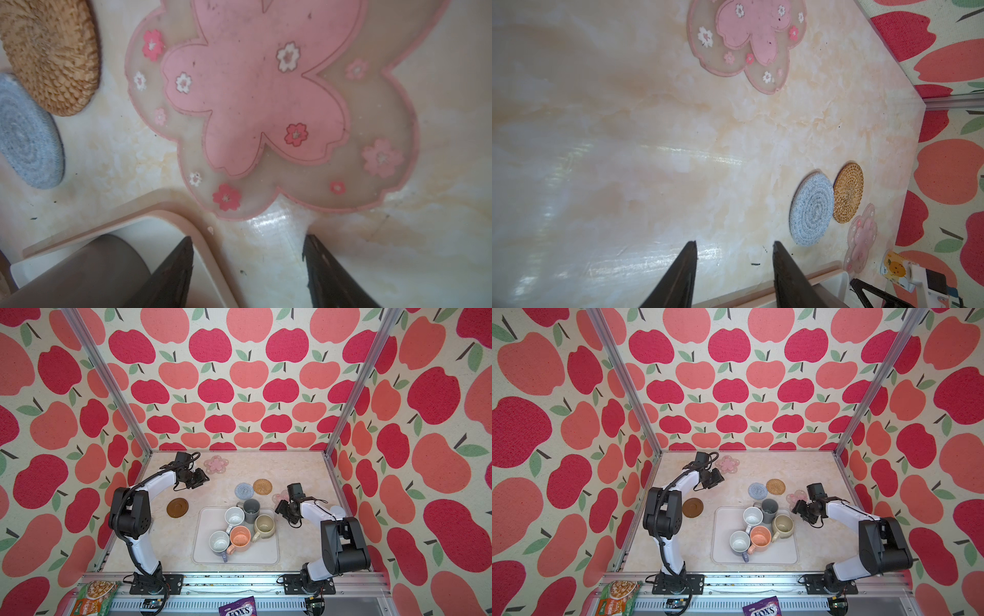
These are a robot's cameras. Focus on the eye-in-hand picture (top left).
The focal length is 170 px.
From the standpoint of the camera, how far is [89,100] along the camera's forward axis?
126mm

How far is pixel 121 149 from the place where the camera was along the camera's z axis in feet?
0.423

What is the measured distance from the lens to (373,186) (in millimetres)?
79

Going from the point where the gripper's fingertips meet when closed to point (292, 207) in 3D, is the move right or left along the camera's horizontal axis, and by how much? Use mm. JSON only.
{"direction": "right", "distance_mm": 25}

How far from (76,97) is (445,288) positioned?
0.780 feet

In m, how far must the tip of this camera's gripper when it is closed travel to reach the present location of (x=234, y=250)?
0.028

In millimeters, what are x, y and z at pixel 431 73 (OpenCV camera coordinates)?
(67, -25, 63)

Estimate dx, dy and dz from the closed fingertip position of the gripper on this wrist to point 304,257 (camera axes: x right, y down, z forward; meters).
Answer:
(0.034, 0.009, 0.005)

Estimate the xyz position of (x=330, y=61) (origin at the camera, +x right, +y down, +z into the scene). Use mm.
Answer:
(34, -34, 72)

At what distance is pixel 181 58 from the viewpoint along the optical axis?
0.095 meters

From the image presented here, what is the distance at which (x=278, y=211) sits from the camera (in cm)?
9.8

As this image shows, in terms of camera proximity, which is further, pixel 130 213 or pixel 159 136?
pixel 130 213

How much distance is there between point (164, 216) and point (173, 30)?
10.5 centimetres

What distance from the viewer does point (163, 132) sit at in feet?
0.365

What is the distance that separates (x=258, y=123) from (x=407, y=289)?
0.106 m

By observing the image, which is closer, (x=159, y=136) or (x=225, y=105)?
(x=225, y=105)

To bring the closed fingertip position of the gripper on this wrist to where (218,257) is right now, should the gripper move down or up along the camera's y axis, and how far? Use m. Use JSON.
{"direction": "down", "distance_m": 0.024}

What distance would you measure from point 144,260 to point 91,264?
0.036 meters

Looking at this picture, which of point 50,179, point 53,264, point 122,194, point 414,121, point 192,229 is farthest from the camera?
point 53,264

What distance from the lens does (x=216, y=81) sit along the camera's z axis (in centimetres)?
9.1

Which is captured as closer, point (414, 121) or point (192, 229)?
point (414, 121)

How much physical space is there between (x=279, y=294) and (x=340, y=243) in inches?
2.21

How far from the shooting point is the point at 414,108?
0.067m

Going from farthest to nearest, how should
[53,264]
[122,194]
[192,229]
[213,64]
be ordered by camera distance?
[53,264]
[122,194]
[192,229]
[213,64]

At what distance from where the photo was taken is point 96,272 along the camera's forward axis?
132mm

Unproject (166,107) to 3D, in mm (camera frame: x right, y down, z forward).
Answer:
(-50, -23, 105)

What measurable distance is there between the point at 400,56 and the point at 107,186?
0.677 ft
